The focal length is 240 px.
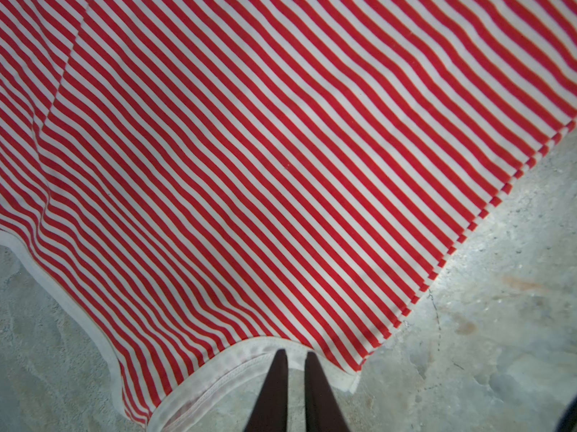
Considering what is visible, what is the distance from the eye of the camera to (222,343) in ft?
0.61

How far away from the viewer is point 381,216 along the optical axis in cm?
16.1

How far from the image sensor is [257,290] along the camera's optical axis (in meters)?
0.18

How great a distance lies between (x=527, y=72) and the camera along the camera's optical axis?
14.1cm

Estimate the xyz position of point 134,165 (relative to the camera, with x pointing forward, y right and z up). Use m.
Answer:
(0.185, -0.114, 0.035)

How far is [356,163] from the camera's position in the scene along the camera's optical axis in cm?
16.1

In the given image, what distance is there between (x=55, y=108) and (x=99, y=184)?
0.209 ft

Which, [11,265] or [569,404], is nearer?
[569,404]

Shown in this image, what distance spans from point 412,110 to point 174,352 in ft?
0.79

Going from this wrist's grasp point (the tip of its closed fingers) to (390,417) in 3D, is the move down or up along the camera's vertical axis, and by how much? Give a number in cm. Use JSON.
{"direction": "down", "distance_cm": 8.4}

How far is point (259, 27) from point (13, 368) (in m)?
0.34

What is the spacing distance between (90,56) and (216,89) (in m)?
0.10

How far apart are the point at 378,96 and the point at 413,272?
110mm

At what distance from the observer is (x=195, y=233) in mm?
182

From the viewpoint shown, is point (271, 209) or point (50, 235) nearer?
point (271, 209)

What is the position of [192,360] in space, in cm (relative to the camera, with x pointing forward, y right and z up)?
(19.2, -7.5, -10.7)

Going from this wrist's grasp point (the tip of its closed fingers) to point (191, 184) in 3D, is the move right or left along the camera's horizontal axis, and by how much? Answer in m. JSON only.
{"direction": "left", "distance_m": 0.071}

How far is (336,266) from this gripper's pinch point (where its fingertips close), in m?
0.08

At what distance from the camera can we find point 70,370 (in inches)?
8.29

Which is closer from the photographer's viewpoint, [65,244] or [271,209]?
[271,209]

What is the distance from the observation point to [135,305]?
19.6 centimetres

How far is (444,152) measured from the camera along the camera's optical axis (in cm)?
15.2

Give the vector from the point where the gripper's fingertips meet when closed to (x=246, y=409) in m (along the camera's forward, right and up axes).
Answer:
(0.095, -0.034, -0.089)

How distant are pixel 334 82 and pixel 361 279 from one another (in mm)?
124

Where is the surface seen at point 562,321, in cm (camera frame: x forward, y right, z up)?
(14.9, 17.6, -6.3)
